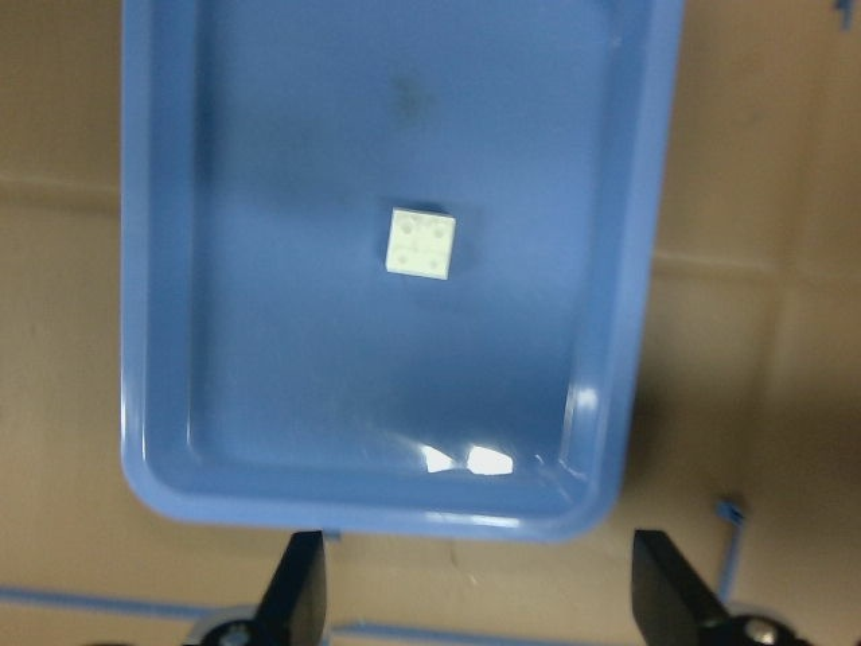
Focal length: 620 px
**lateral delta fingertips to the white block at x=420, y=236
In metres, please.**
0.020 m to the left

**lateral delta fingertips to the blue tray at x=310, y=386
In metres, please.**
0.087 m to the left

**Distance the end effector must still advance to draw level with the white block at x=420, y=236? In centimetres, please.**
about 19.9 cm

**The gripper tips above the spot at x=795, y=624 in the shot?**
yes

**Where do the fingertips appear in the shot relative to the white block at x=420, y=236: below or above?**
below

